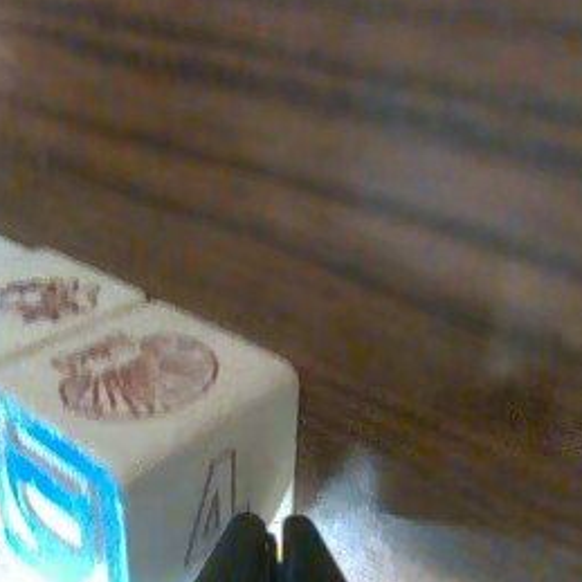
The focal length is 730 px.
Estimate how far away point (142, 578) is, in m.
0.09
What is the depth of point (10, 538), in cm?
10.4
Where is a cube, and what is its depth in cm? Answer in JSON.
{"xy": [142, 412], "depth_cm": 8.8}
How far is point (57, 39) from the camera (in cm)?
11.0
